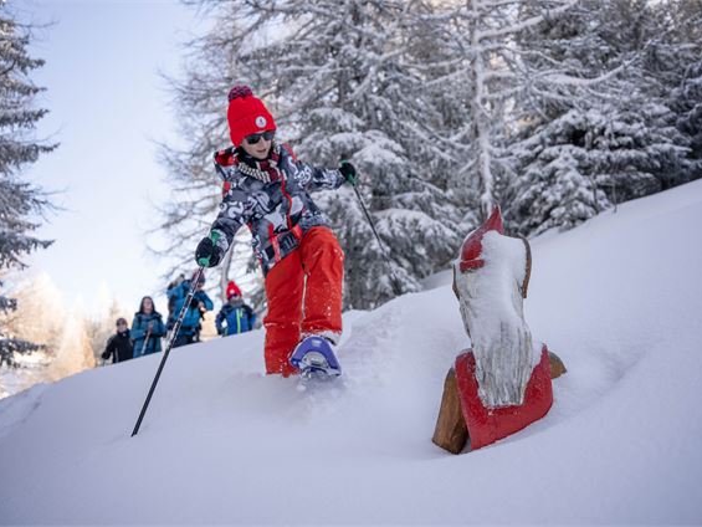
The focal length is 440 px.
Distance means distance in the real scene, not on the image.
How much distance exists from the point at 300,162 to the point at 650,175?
11024mm

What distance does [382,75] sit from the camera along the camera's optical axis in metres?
9.83

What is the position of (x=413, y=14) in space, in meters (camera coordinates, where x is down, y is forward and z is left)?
(-5.42, 9.45, -1.36)

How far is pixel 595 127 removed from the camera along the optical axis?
10437 millimetres

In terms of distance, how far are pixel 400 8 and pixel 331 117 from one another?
3232 mm

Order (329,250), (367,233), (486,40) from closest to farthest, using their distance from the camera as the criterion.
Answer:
(329,250), (367,233), (486,40)

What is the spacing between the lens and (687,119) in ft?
40.5

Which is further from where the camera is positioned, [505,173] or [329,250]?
[505,173]

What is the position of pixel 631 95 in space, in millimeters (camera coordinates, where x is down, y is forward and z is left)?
(-3660, 9244, -6109)

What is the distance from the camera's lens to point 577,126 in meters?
10.7

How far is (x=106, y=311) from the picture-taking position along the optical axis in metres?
42.1

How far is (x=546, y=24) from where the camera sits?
12.3 m

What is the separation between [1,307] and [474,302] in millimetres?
11365

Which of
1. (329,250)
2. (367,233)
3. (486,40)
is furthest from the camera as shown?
(486,40)

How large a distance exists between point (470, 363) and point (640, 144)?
12.3 m

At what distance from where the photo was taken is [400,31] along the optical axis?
10009mm

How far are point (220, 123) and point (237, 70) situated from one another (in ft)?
4.28

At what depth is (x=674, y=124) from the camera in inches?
497

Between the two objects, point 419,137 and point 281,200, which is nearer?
point 281,200

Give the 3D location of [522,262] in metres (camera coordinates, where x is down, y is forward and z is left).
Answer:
(0.00, 1.83, -0.73)

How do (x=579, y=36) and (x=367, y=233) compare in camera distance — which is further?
(x=579, y=36)

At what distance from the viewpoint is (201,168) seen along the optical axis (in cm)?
1235

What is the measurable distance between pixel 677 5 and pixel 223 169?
62.4 ft
